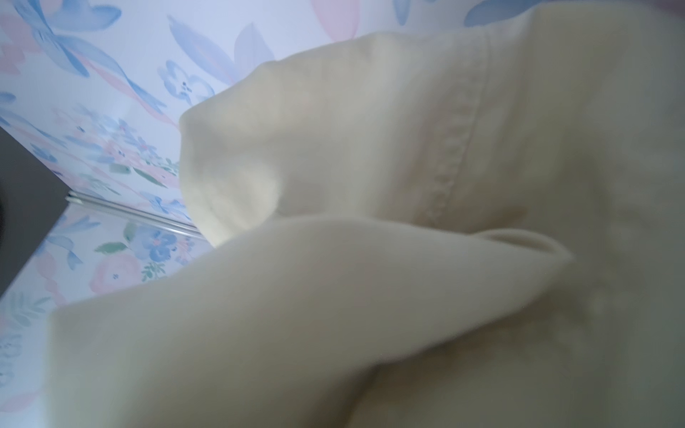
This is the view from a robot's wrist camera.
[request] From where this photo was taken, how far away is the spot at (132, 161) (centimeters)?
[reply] The depth is 52.2 centimeters.
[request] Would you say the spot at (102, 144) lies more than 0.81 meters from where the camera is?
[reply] no
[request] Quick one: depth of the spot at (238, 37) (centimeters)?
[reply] The depth is 24.6 centimeters.
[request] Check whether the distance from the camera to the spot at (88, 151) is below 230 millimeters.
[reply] no
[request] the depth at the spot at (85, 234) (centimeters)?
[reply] Roughly 72.6 centimeters from the viewpoint.
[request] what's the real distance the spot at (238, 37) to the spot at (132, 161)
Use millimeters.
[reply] ~436 millimeters
